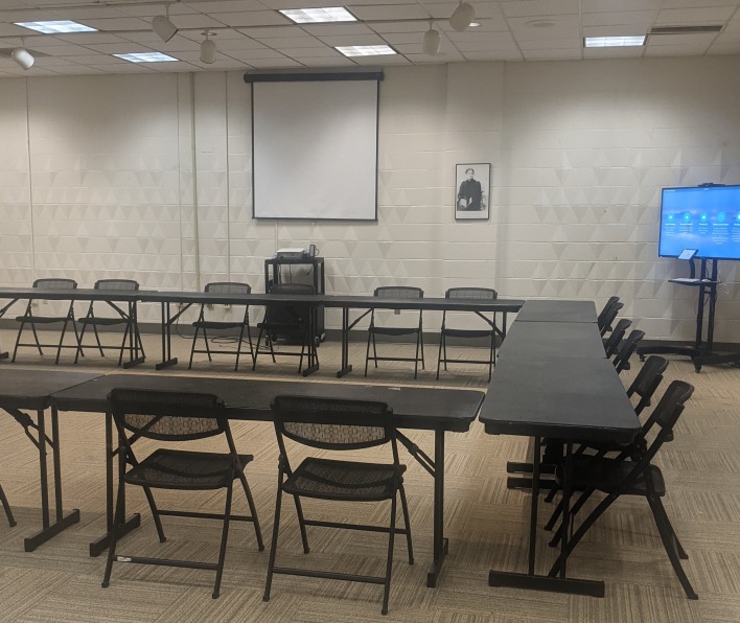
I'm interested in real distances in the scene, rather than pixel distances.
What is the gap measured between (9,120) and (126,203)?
1.82m

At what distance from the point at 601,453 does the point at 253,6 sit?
4543 mm

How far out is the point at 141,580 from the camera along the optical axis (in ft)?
9.94

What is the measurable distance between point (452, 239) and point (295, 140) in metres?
2.15

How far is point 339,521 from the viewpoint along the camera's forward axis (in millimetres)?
3623

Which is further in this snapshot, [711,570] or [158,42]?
[158,42]

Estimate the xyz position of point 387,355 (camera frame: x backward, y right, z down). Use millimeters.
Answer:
(-8102, 184, 475)

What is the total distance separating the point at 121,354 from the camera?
7527 mm

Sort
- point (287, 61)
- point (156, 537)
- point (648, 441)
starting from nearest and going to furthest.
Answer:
point (156, 537) < point (648, 441) < point (287, 61)

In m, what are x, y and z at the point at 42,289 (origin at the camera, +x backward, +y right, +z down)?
(-7.64, -3.30, -0.23)

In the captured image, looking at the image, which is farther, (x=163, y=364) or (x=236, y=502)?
(x=163, y=364)

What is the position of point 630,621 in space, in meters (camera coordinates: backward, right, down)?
(-2.73, 0.94, 1.12)

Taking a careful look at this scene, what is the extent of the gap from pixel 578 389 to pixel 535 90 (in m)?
5.66

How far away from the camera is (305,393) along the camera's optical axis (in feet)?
10.9

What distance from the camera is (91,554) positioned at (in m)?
3.22

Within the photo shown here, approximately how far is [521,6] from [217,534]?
15.2 feet

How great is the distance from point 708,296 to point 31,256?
7983mm

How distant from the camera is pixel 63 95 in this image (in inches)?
363

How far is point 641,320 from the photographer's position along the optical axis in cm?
819

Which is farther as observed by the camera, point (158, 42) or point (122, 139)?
point (122, 139)

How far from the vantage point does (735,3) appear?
585cm

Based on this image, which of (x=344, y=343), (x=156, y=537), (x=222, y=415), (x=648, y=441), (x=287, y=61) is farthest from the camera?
(x=287, y=61)

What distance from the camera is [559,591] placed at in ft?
9.62
